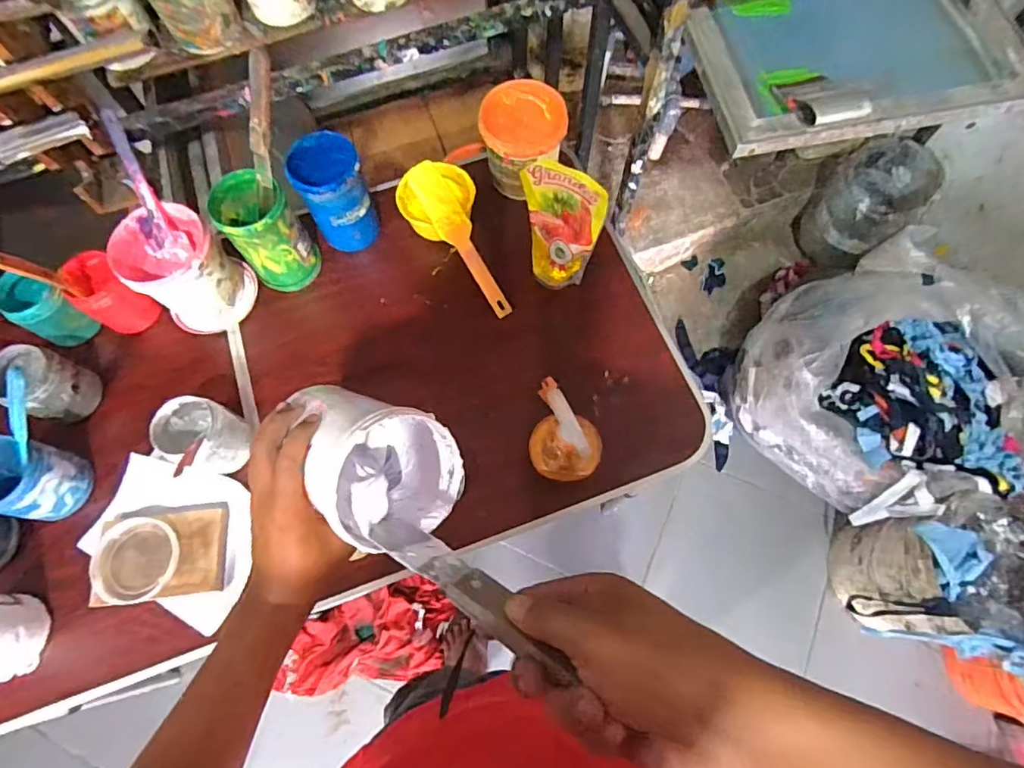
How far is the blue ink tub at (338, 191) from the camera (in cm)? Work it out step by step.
Edge pixels: (310, 132), (355, 253)
Physical span ≈ 19.0 cm
Span in the image = √((355 - 310)² + (253 - 132)²) = 129 px
Focal length ≈ 540 px
Distance from the camera = focal length · physical span / span in the image = 540 · 19.0 / 129 = 79.5 cm
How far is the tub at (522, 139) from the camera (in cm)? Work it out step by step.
Edge pixels: (522, 78), (522, 201)
Physical span ≈ 18.7 cm
Span in the image = 201 - 78 = 123 px
Distance from the camera = focal length · physical span / span in the image = 540 · 18.7 / 123 = 82.1 cm
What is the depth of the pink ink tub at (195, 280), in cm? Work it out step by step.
Edge pixels: (128, 214), (237, 323)
Physical span ≈ 21.9 cm
Span in the image = √((237 - 128)² + (323 - 214)²) = 154 px
Distance from the camera = focal length · physical span / span in the image = 540 · 21.9 / 154 = 76.8 cm
